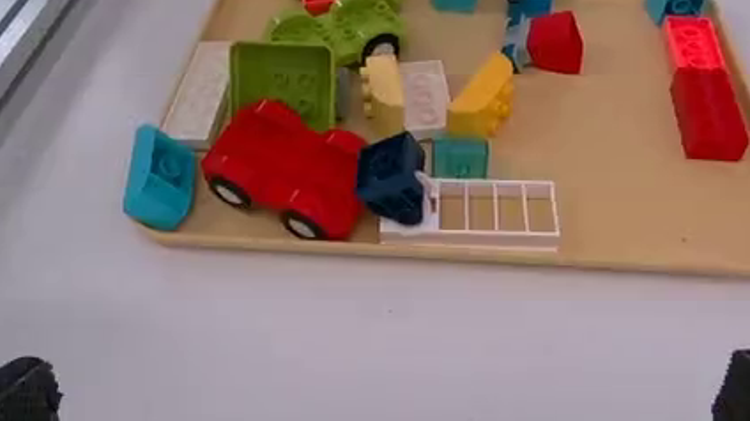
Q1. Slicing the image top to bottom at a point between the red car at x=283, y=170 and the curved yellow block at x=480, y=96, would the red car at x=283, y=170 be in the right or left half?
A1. left

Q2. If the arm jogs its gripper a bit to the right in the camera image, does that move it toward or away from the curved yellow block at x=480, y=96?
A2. toward

